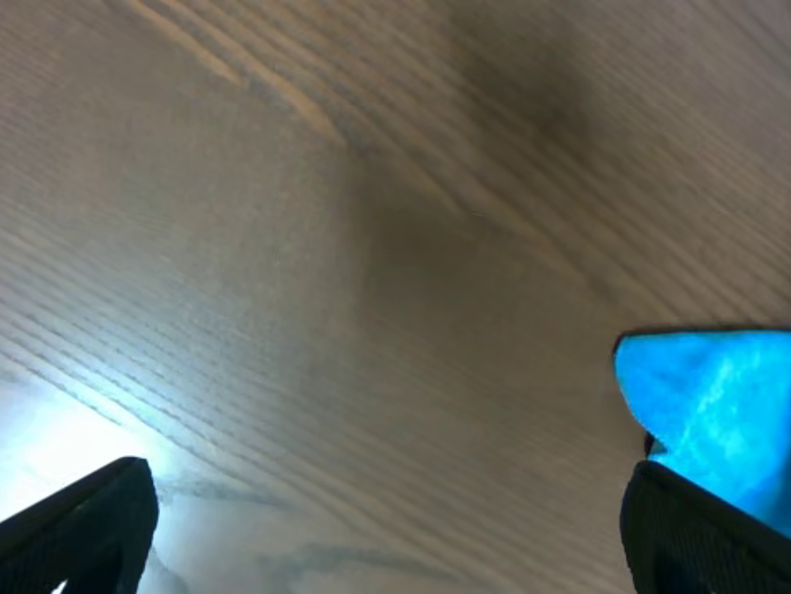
What distance lies between the cloth at (770, 410) and the tips of the gripper, in mm?
350mm
